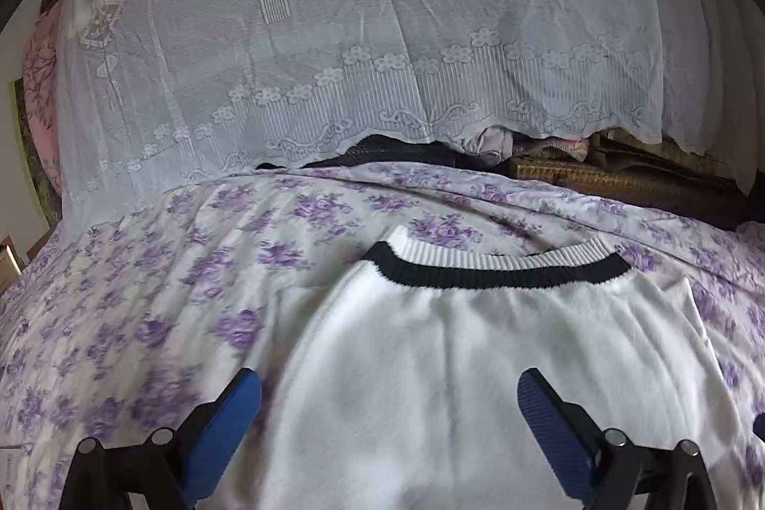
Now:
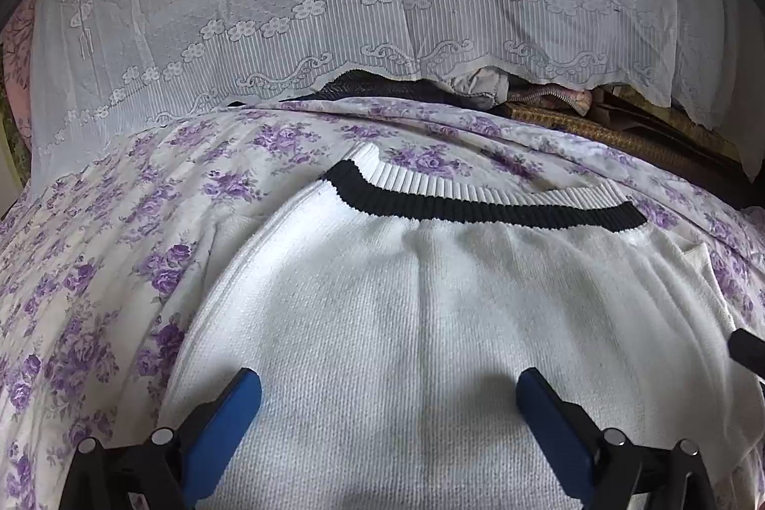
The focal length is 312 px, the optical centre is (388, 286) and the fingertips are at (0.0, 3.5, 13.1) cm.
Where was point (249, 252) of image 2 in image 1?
[317, 323]
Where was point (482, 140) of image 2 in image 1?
[491, 207]
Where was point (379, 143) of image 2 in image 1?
[404, 214]
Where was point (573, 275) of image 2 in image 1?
[558, 327]
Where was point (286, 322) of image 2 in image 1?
[352, 374]
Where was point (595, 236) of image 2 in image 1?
[581, 290]
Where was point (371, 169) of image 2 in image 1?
[402, 247]
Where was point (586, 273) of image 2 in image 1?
[568, 325]
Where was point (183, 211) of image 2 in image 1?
[245, 280]
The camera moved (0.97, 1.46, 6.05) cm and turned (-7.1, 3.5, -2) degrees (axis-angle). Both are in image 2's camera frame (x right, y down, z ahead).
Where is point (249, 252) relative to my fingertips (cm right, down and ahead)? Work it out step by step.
In image 1: (317, 323)
Lens distortion: too large to triangulate
Estimated depth: about 14.8 cm
Right of the camera: about -7.1 cm
Down from the camera: about -1.7 cm
Offset = (right, down, depth) - fingertips = (-7.1, -1.7, 14.8) - (0.0, 3.5, 13.1) = (-7.1, -5.2, 1.7) cm
Between the fingers? no
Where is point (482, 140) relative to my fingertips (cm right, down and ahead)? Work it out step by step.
In image 1: (491, 207)
Lens distortion: too large to triangulate
Estimated depth: about 27.2 cm
Right of the camera: about 9.3 cm
Down from the camera: about -14.3 cm
Offset = (right, down, depth) - fingertips = (9.3, -14.3, 27.2) - (0.0, 3.5, 13.1) = (9.3, -17.8, 14.1) cm
Between the fingers? no
